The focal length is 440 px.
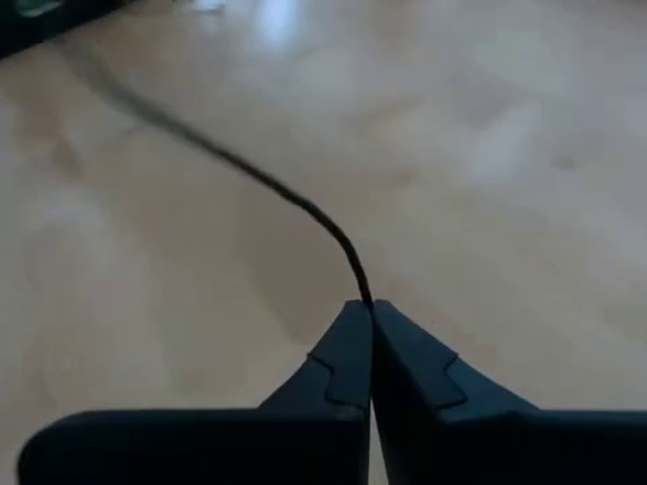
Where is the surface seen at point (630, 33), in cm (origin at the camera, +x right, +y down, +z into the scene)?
(17.2, -11.8, 24.3)

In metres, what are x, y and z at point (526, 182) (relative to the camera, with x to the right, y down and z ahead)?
(0.087, -0.026, 0.188)

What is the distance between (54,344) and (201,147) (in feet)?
0.41

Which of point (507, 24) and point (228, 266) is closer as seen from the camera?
point (228, 266)

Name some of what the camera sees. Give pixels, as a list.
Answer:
- wire (365, 290)

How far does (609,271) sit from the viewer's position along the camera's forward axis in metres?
0.15

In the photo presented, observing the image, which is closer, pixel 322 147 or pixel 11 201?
pixel 322 147

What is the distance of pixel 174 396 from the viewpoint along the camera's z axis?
15.6cm

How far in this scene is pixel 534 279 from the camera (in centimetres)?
15.8

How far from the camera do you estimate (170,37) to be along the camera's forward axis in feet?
1.18

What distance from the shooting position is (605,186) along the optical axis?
178 mm

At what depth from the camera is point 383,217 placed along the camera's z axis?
0.19 metres

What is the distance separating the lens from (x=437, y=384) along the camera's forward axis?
2.54 inches

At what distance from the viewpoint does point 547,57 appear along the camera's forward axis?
243 millimetres

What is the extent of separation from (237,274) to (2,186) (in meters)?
0.18

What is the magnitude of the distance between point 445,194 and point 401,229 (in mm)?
27

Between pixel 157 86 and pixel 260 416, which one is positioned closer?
pixel 260 416

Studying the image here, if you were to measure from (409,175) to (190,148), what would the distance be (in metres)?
0.13
